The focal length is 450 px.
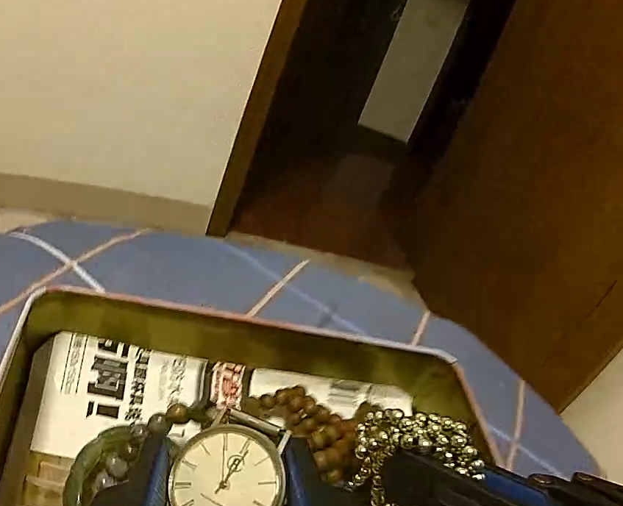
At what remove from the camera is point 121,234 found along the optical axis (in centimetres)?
25.5

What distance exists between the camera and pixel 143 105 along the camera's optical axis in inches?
44.51

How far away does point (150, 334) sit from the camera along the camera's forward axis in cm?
17.8

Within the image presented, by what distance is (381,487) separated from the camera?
0.134m

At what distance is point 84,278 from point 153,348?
0.205 ft

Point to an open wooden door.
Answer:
(606,121)

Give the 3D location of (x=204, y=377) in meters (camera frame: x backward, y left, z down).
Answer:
(-0.192, 0.047, 0.055)

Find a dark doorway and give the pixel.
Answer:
(373, 49)

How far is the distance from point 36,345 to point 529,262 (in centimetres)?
129.8

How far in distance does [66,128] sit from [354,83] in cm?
213.7

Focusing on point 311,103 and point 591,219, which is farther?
point 311,103

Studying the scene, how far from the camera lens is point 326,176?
2.258 m

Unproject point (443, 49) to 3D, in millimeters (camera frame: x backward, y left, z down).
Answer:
(-2829, -952, -1417)

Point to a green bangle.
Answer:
[89,476]

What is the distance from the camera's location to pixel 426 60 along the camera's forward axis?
286.1cm

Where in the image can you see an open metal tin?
(218,307)

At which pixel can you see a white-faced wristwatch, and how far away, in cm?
(226, 483), 9.8 cm

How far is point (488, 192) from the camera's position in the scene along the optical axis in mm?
1428

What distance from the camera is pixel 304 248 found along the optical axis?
158.8 cm

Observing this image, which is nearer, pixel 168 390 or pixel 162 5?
pixel 168 390

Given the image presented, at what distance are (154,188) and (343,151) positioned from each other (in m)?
1.683

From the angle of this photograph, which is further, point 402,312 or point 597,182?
point 597,182
